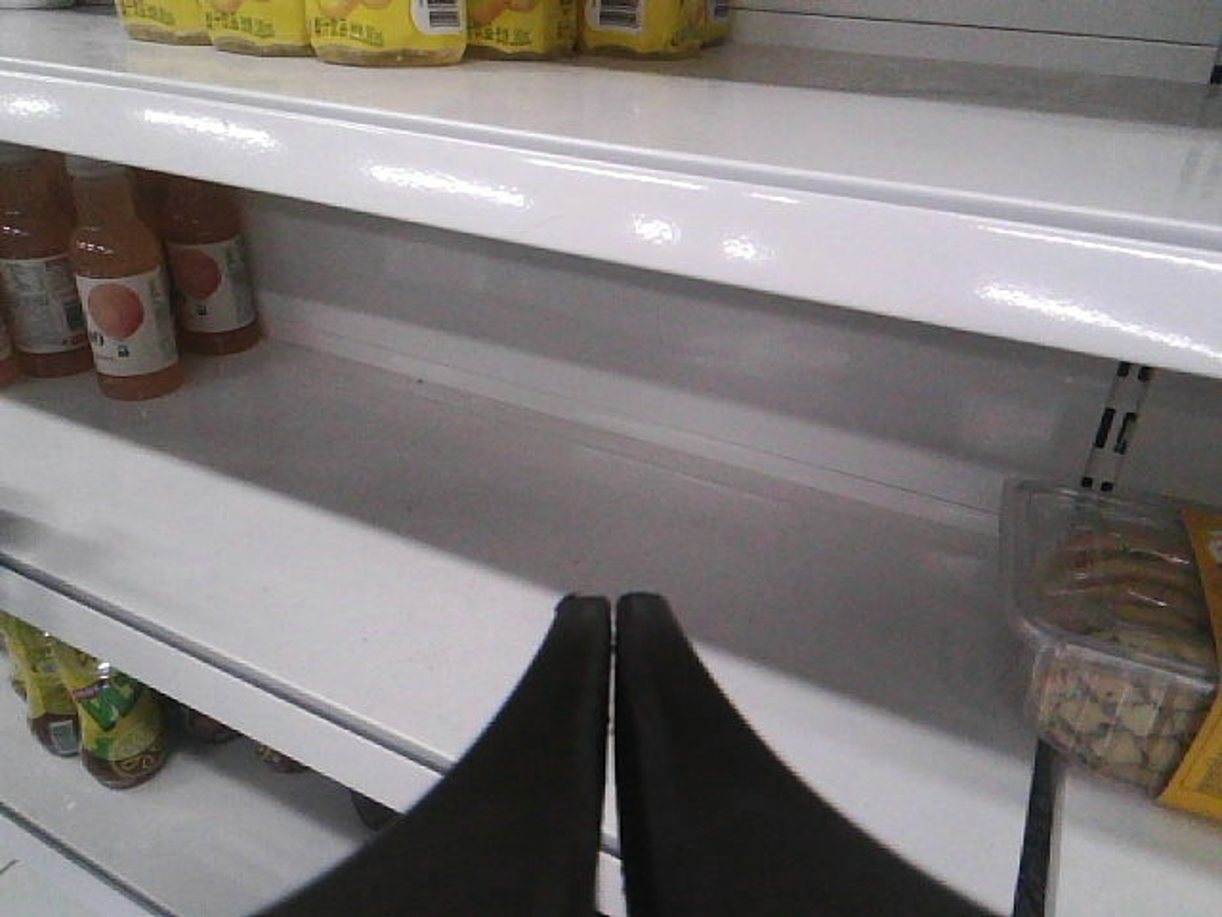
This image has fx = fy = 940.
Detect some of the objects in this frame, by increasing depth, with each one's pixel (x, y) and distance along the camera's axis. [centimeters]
yellow food package: [1196, 786], 41.9 cm
clear plastic food container: [1106, 597], 44.5 cm
orange sauce bottle: [119, 266], 74.3 cm
yellow food package: [123, 734], 79.2 cm
orange sauce bottle: [44, 308], 79.5 cm
orange sauce bottle: [10, 369], 80.7 cm
orange sauce bottle: [214, 306], 85.4 cm

